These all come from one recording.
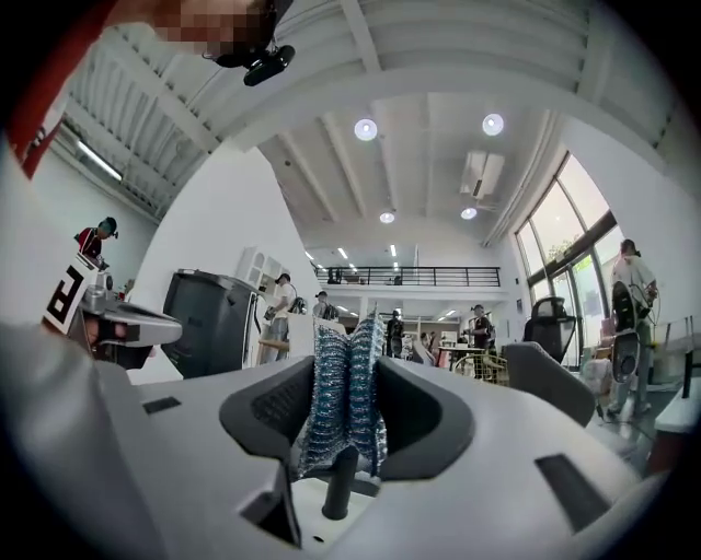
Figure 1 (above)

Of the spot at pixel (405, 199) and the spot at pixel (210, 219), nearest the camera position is the spot at pixel (210, 219).
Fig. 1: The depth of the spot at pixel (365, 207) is 21.6 ft.
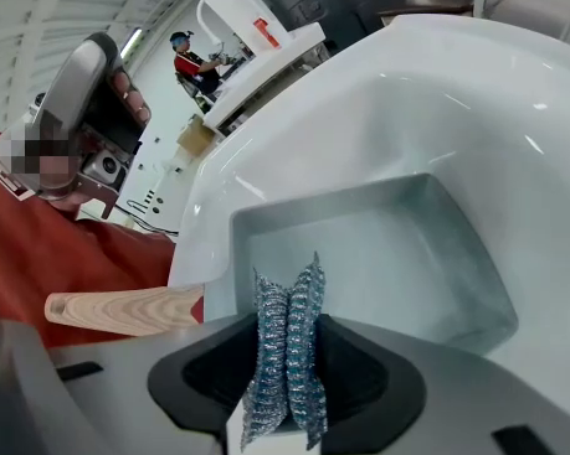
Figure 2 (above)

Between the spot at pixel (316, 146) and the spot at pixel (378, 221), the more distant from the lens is the spot at pixel (316, 146).
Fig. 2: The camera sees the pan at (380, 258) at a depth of 0.5 ft.
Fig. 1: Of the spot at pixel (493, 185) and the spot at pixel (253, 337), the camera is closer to the spot at pixel (253, 337).
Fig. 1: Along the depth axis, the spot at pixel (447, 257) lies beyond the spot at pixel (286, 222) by 7.2 ft.
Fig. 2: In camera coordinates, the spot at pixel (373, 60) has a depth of 0.5 ft.
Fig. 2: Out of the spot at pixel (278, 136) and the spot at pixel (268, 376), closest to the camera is the spot at pixel (268, 376).
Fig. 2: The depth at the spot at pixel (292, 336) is 0.3 ft.
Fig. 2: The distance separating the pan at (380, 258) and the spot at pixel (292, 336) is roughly 0.4 ft.
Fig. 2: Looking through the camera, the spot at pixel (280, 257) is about 0.6 ft away.
